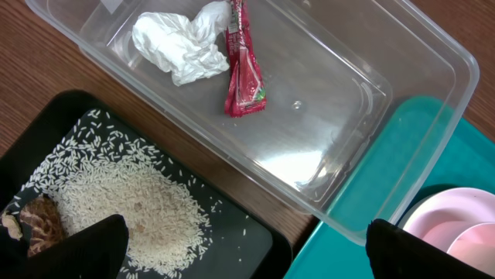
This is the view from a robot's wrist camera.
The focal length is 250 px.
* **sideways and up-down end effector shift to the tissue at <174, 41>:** Left: 6.5 cm, then up: 5.3 cm.
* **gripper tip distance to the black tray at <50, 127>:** 23.8 cm.
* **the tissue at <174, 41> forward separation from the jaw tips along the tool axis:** 16.5 cm.
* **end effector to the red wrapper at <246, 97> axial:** 17.9 cm.
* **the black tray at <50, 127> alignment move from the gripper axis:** Left: 18.7 cm, then down: 2.0 cm.
